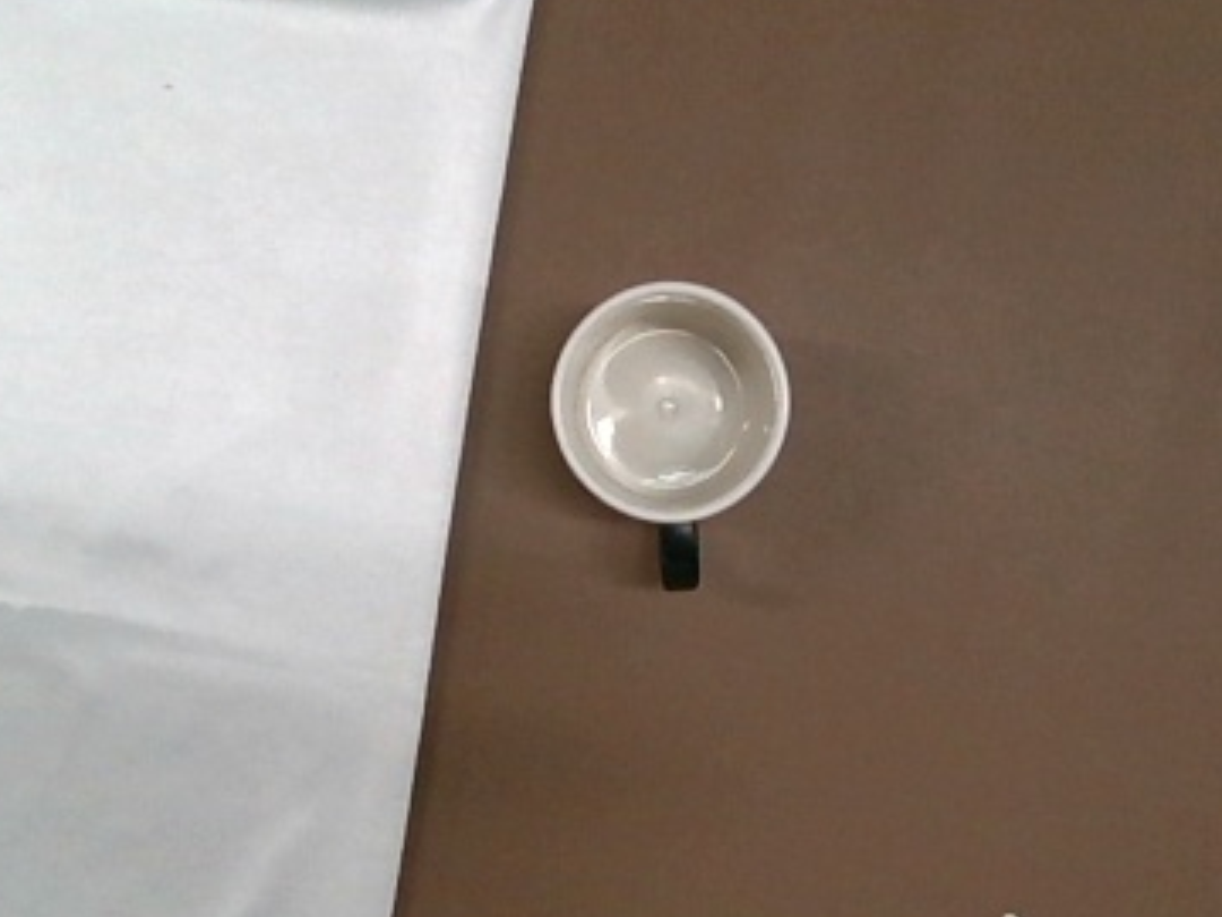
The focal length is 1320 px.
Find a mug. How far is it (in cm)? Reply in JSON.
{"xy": [667, 392], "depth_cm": 59.9}
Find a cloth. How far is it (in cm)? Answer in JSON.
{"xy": [32, 225], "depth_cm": 59.7}
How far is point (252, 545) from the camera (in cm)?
60.8
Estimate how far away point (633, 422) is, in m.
0.600
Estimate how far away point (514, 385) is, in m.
0.605
